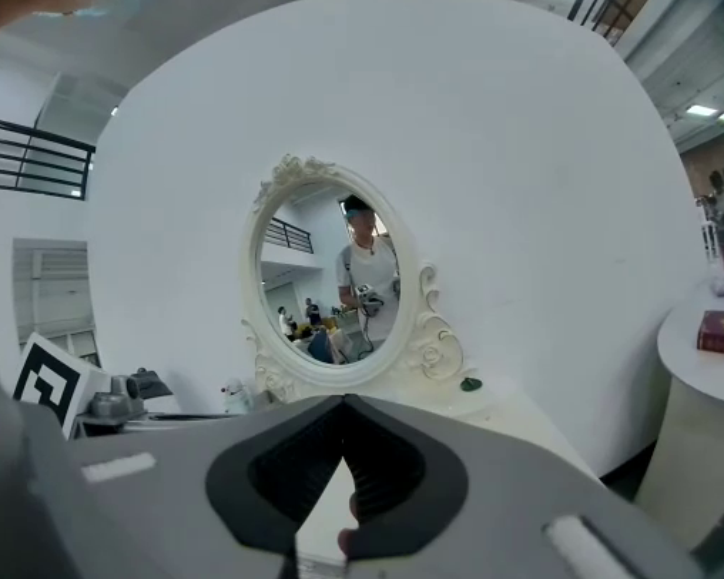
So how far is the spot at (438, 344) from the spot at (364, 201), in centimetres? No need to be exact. 43 centimetres
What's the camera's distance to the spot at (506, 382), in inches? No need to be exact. 20 inches
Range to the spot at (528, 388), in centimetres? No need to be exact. 50 centimetres
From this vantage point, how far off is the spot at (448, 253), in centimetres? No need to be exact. 53 centimetres
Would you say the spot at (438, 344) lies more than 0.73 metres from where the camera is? No
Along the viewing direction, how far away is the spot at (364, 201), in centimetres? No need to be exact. 58 centimetres
